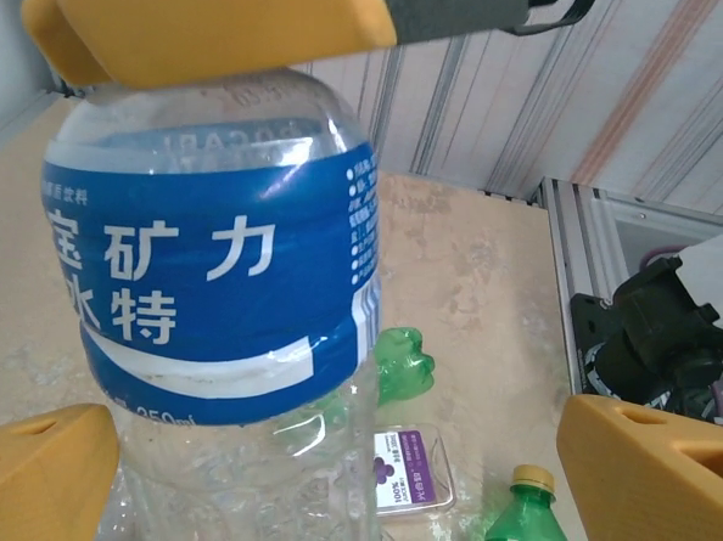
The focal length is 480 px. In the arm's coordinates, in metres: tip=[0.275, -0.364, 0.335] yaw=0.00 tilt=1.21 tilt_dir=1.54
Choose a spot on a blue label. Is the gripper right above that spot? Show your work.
Blue label: at (224, 288)
Going straight down, the gripper lands at: (332, 419)
Offset right in the image ≈ -0.019 m
Offset up in the image ≈ 0.005 m
Image right, in the arm's axes = (cos(yaw), sin(yaw)) = (cos(0.00), sin(0.00)) = (1.000, 0.000)
Image up, in the arm's axes = (-sin(yaw), cos(yaw)) = (0.000, 1.000)
Move = offset right × image right + offset up × image up = -0.019 × (1.000, 0.000) + 0.005 × (0.000, 1.000) = (-0.019, 0.005) m
Target = tip + move = (0.275, -0.364) + (-0.019, 0.005) = (0.256, -0.359) m
Distance to move = √((-0.019)² + 0.005²) = 0.01965 m
Lined up (within 0.02 m)? 0.01965 < 0.02, so yes
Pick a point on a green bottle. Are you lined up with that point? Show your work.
Green bottle: at (526, 519)
Going straight down, the gripper lands at: (332, 419)
Offset right in the image ≈ 0.168 m
Offset up in the image ≈ 0.049 m (as if seen from straight overhead; perspective puts the point's pixel below the landing spot)
Image right, in the arm's axes = (cos(yaw), sin(yaw)) = (cos(0.00), sin(0.00)) = (1.000, 0.000)
Image up, in the arm's axes = (-sin(yaw), cos(yaw)) = (0.000, 1.000)
Move = offset right × image right + offset up × image up = 0.168 × (1.000, 0.000) + 0.049 × (0.000, 1.000) = (0.168, 0.049) m
Target = tip + move = (0.275, -0.364) + (0.168, 0.049) = (0.443, -0.315) m
Distance to move = √(0.168² + 0.049²) = 0.175 m
Lined up (within 0.02 m)? 0.175 ≥ 0.02, so no
